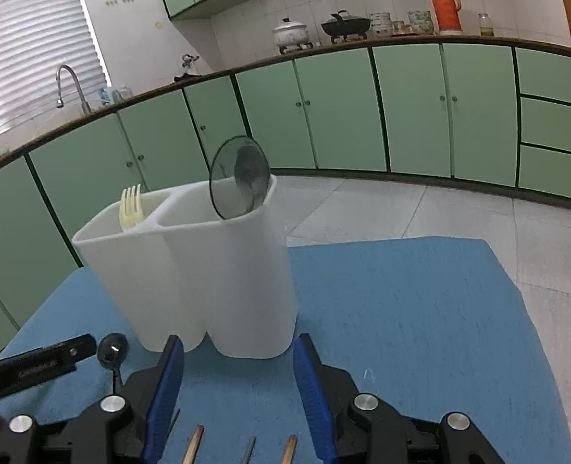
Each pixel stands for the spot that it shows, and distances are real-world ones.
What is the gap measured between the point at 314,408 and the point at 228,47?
2.842m

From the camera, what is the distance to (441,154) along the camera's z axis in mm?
1460

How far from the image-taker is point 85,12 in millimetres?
1428

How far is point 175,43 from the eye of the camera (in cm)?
205.6

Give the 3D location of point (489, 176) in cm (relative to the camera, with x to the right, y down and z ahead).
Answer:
(103.3, -29.2, 135.0)

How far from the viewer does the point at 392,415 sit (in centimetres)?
6.6

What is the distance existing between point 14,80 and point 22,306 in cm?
129.7

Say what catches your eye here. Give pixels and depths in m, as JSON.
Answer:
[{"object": "white holder", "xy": [206, 280], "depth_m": 0.186}, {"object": "pale yellow fork", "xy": [130, 209], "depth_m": 0.238}, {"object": "metal spoon", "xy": [240, 179], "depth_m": 0.191}]

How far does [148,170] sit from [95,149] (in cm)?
30.9

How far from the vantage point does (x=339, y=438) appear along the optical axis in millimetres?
63

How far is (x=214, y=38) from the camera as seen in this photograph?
2.355 m

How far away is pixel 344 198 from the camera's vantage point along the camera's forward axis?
163.3 centimetres

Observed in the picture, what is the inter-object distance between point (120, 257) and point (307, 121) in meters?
1.768

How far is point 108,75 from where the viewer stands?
5.505 ft

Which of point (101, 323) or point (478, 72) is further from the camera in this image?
point (478, 72)

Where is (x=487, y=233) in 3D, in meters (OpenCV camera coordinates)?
(0.837, -0.012, 1.125)

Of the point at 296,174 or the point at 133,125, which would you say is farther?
the point at 296,174

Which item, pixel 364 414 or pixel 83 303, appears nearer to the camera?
pixel 364 414
